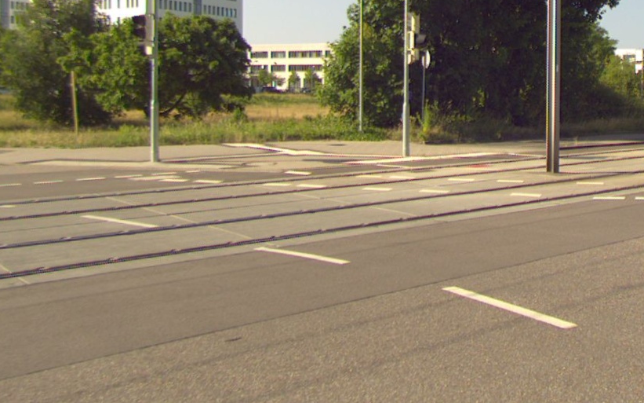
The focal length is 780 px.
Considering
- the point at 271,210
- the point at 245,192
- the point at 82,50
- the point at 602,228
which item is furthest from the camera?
the point at 82,50

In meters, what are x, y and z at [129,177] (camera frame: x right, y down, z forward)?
(-3.48, -0.46, 15.36)

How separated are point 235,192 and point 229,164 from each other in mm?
4316

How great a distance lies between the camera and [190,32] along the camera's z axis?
40.3m

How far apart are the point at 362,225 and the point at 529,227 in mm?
2080

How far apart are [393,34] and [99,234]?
62.3 ft

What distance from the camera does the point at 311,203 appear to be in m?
11.9

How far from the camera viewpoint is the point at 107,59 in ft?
133

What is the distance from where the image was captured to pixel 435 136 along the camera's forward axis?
26.0 metres

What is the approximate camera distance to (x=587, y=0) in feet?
98.6

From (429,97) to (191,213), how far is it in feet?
57.3

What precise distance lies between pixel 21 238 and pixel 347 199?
14.8 feet

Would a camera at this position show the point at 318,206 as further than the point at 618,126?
No

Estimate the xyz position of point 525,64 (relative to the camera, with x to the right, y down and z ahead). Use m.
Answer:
(8.31, -5.36, 30.88)

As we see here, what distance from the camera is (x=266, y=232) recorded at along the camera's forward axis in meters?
9.57

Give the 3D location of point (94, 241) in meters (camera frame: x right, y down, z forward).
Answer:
(-2.42, 0.38, 9.17)

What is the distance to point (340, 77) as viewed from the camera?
27331 millimetres

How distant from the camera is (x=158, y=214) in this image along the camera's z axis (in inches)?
438

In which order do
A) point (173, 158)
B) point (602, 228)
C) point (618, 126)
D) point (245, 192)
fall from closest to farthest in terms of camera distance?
point (602, 228)
point (245, 192)
point (173, 158)
point (618, 126)

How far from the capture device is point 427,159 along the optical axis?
18.5 meters

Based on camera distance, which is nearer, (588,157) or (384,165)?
(384,165)

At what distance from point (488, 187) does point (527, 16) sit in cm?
1732

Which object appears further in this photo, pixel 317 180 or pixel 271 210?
pixel 317 180
